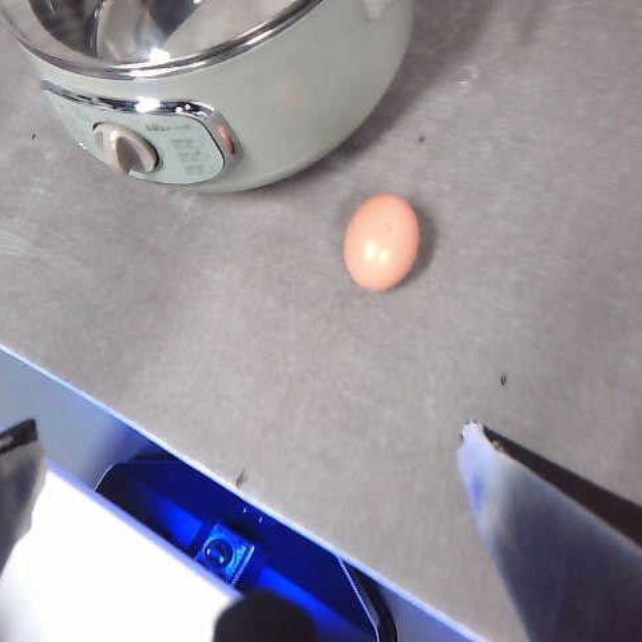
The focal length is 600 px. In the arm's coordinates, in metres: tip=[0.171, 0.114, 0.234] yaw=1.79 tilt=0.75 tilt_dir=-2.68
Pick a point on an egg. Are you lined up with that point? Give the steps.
Egg: pixel (380, 242)
Going straight down, the gripper lands at: (337, 501)
Error right in the image ≈ 0.033 m
Error up in the image ≈ 0.140 m
Image right, in the arm's axes = (cos(yaw), sin(yaw)) = (cos(1.79), sin(1.79)) = (-0.217, 0.976)
Image up, in the arm's axes = (-sin(yaw), cos(yaw)) = (-0.976, -0.217)
Move = error right × image right + error up × image up = 0.033 × (-0.217, 0.976) + 0.140 × (-0.976, -0.217) = (-0.144, 0.002) m
Target = tip + move = (0.171, 0.114) + (-0.144, 0.002) = (0.027, 0.116) m
Length of the move = √((-0.144)² + 0.002²) = 0.144 m
Lined up (within 0.02 m)? 0.144 ≥ 0.02, so no
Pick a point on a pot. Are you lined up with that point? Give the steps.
Pot: pixel (270, 94)
Going straight down, the gripper lands at: (337, 501)
Error right in the image ≈ -0.018 m
Error up in the image ≈ 0.199 m
Image right, in the arm's axes = (cos(yaw), sin(yaw)) = (cos(1.79), sin(1.79)) = (-0.217, 0.976)
Image up, in the arm's axes = (-sin(yaw), cos(yaw)) = (-0.976, -0.217)
Move = error right × image right + error up × image up = -0.018 × (-0.217, 0.976) + 0.199 × (-0.976, -0.217) = (-0.190, -0.061) m
Target = tip + move = (0.171, 0.114) + (-0.190, -0.061) = (-0.019, 0.053) m
Length of the move = √((-0.190)² + (-0.061)²) = 0.200 m
Lined up (within 0.02 m)? 0.200 ≥ 0.02, so no
